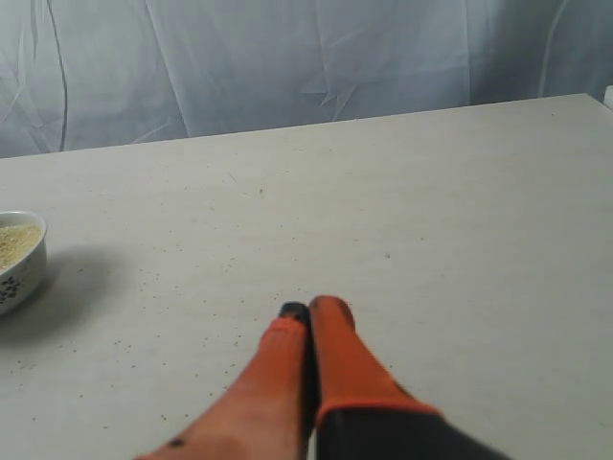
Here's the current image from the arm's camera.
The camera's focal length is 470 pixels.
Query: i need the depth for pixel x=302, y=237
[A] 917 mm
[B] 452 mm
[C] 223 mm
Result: B
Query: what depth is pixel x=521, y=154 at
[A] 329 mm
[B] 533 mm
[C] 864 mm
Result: B
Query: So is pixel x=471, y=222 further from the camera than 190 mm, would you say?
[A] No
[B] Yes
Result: B
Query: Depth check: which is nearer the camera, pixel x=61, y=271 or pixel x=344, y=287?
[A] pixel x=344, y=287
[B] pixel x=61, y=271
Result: A
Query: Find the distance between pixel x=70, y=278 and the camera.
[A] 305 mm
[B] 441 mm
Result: B
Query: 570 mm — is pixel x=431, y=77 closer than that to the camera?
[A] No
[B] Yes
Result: A
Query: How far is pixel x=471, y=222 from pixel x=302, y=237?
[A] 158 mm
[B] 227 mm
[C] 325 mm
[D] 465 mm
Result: A
